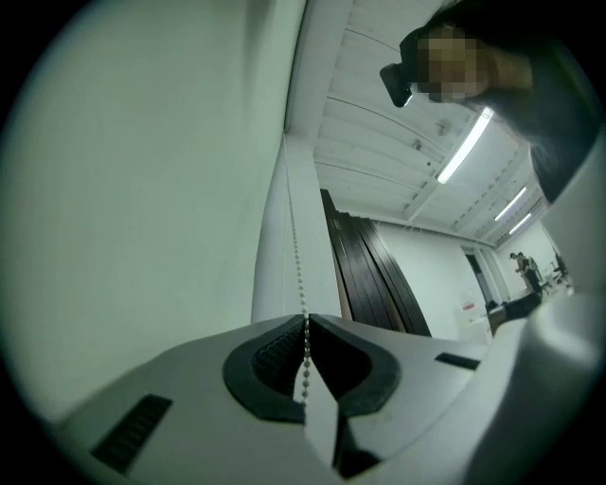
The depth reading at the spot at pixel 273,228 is 0.40 m.
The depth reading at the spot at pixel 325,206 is 0.58 m.
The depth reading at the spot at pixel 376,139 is 1.30 m.
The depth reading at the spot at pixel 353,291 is 0.39 m.
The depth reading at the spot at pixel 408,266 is 1.81 m.
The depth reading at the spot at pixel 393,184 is 1.80 m.
